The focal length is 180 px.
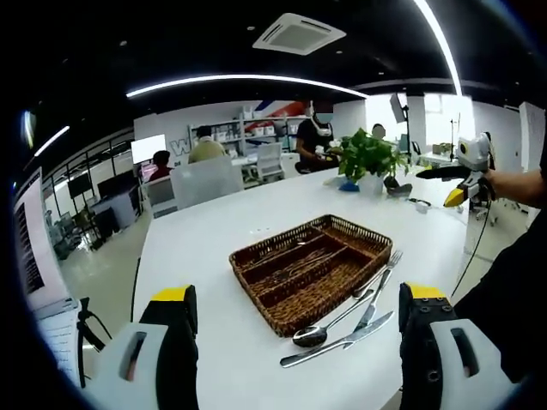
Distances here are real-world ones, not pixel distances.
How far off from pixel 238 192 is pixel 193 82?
4075 mm

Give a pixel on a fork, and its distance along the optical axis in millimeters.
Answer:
(393,262), 371 millimeters

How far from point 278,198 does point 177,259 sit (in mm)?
598

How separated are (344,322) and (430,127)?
546.2 centimetres

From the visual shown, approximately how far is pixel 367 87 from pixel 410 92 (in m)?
1.354

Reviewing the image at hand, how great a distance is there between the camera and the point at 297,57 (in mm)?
2988

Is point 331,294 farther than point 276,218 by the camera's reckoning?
No

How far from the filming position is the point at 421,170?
1.295m

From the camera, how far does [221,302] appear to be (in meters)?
0.351

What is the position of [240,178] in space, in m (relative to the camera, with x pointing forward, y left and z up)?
(3.030, 0.571, 0.443)

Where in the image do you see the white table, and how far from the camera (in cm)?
(214, 239), 63.1 cm

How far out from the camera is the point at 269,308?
0.320 m

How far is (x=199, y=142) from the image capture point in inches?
83.43

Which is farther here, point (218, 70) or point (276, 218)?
point (218, 70)

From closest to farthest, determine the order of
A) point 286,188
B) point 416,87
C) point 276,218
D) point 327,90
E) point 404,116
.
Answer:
point 276,218 → point 286,188 → point 404,116 → point 416,87 → point 327,90

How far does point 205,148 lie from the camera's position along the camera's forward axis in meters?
2.123

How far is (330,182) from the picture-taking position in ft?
3.544

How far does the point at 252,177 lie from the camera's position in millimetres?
3202

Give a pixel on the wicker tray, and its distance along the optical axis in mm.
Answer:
[283, 301], 333 mm

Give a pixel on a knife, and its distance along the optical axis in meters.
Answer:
(339,341), 0.224 meters

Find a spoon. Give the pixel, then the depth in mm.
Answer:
(311, 335), 231 mm

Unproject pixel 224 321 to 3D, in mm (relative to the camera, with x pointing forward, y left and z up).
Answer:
(301, 104, -230)
